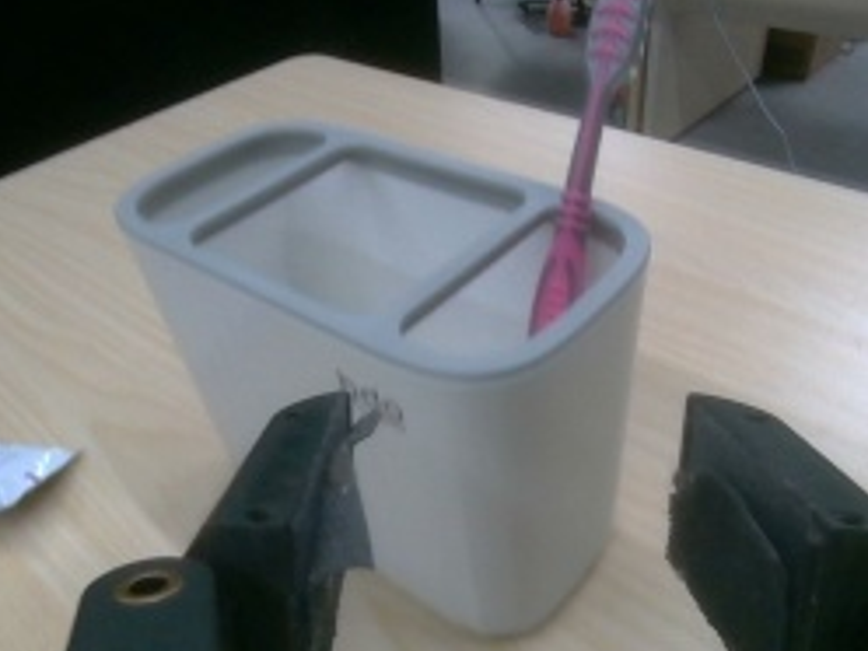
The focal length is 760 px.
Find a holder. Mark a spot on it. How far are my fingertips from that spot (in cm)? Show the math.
Where the fingertips would meet: at (506, 442), depth ≈ 11.2 cm
Holder: at (407, 362), depth ≈ 16.0 cm
Forward = object depth − fingertip depth = 16.0 − 11.2 = 4.8 cm
Right of the fingertips ≈ -1.7 cm
Down from the fingertips ≈ -1.4 cm
Distance = √(forward² + right² + down²) = √(4.8² + (-1.7)² + (-1.4)²) = 5.3 cm
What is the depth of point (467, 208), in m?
0.227
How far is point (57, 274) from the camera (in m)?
0.414
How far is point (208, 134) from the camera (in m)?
0.532
